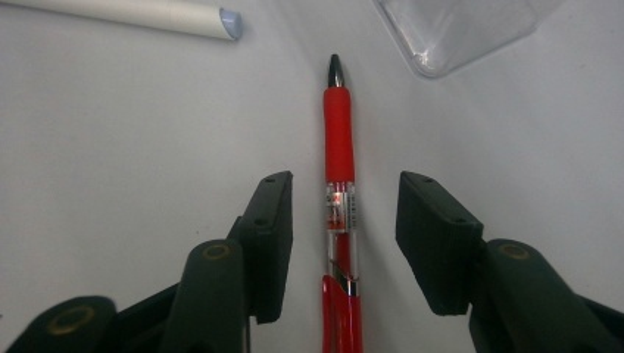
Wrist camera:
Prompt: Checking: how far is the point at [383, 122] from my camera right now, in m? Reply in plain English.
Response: The point at [383, 122] sits 0.139 m from the camera.

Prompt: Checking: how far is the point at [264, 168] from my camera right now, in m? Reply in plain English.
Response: The point at [264, 168] sits 0.138 m from the camera.

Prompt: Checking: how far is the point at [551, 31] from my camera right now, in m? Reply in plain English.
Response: The point at [551, 31] sits 0.142 m from the camera.

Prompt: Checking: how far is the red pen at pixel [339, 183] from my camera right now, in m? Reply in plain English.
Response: The red pen at pixel [339, 183] sits 0.126 m from the camera.

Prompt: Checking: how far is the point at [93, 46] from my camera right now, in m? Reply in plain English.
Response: The point at [93, 46] sits 0.149 m from the camera.

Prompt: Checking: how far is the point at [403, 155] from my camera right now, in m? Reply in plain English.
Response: The point at [403, 155] sits 0.137 m from the camera.

